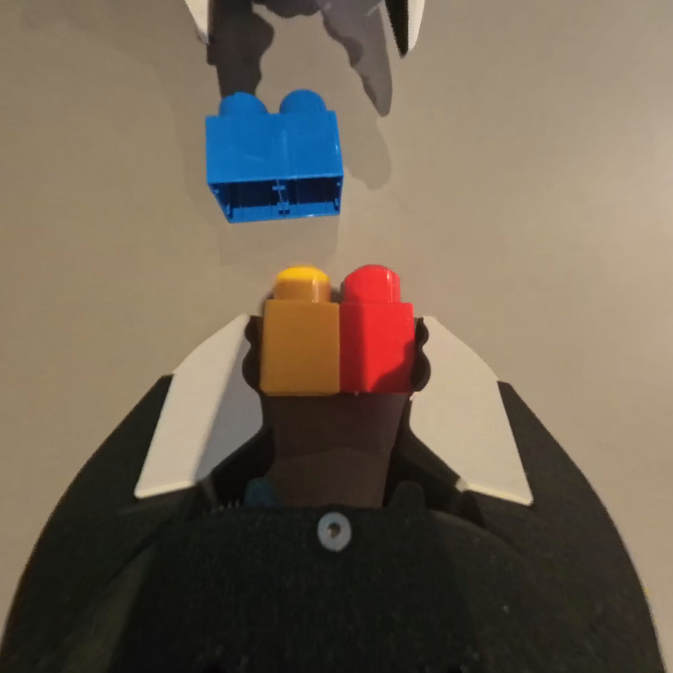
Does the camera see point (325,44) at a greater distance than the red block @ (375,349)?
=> Yes
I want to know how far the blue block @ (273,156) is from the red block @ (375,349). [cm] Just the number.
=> 10.2
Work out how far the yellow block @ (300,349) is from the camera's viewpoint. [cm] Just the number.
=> 11.4
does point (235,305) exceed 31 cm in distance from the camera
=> No
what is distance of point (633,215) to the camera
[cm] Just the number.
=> 17.3
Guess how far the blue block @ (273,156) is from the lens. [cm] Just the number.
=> 13.3
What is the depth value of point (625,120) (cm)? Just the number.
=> 18.7
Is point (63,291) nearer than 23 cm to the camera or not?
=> Yes
